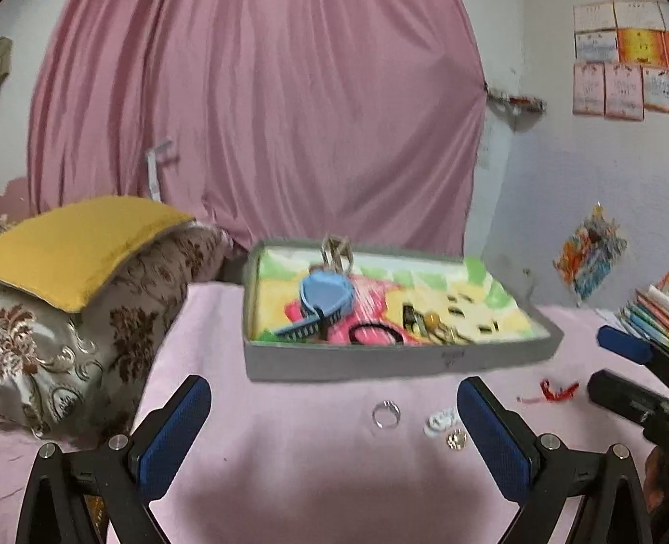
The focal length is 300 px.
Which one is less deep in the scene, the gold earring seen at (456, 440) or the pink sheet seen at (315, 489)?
The pink sheet is in front.
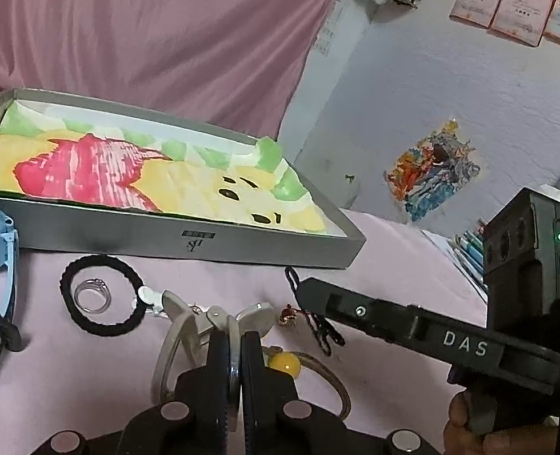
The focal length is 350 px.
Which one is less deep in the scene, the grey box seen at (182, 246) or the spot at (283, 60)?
The grey box seen at (182, 246) is in front.
